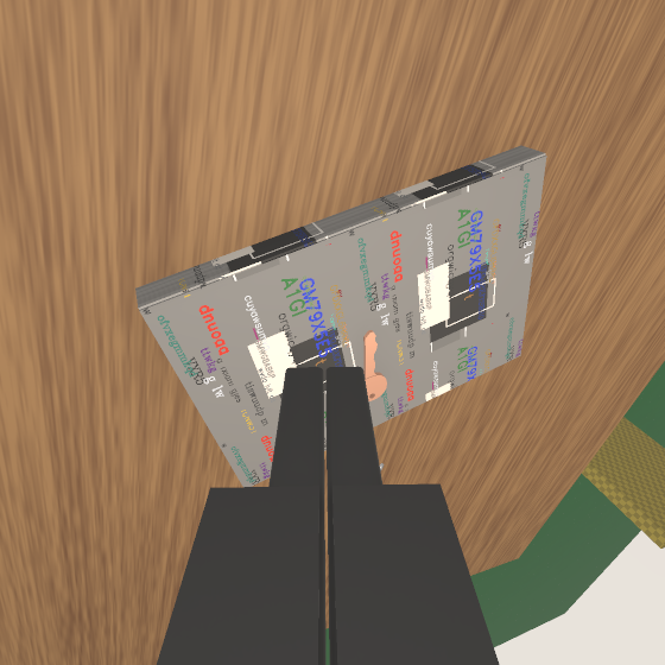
Give me the depth of the book located at (347,284).
Answer:
8.5 inches
hey which is further back, the spot at pixel (492,443) or the spot at pixel (83,411)
Answer:
the spot at pixel (492,443)
In the actual world, the book located at (347,284) is how far from the key located at (372,377)?
Answer:
2.6 inches
Tell me how far it is between the spot at pixel (65,442) and the spot at pixel (83,411).
Answer:
0.8 inches
In this picture, how far from the camera is the spot at pixel (73,607)?
Answer:
11.7 inches
